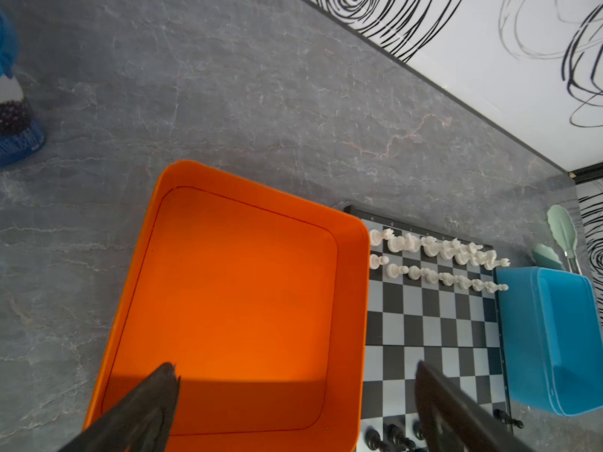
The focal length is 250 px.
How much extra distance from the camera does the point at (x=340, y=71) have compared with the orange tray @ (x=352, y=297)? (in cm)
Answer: 11.0 cm
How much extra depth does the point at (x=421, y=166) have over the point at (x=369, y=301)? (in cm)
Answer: 11.4 cm
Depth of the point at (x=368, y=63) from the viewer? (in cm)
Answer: 38.1 cm
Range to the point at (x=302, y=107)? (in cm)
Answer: 30.9 cm
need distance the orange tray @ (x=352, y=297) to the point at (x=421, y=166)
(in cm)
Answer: 25.0 cm
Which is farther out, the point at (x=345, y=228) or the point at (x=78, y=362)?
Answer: the point at (x=345, y=228)
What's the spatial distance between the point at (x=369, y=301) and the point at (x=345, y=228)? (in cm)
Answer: 8.2 cm
